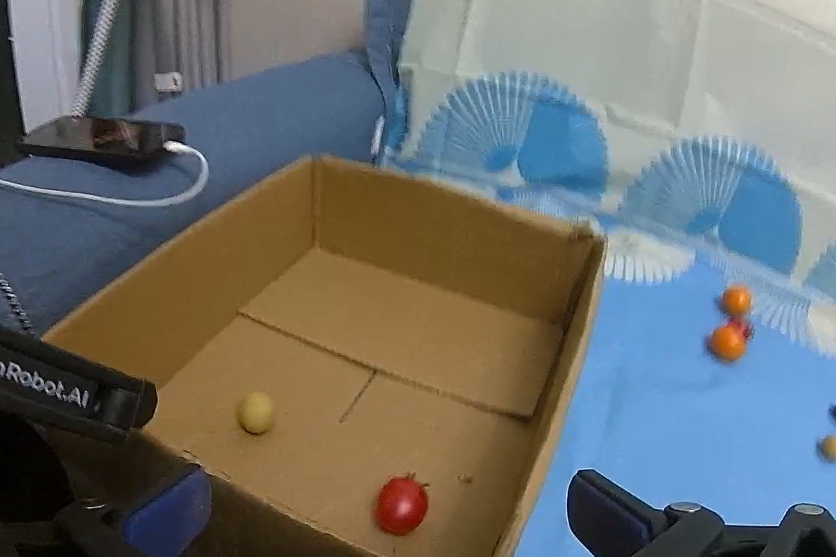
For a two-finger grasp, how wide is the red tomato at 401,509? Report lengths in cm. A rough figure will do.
3
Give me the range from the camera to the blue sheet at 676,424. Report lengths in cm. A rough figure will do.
45
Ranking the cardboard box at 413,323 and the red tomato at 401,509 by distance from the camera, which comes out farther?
cardboard box
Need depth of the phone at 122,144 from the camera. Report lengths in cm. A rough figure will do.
42
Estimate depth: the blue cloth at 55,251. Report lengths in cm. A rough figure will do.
35
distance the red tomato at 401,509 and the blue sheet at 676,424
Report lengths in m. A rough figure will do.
0.28
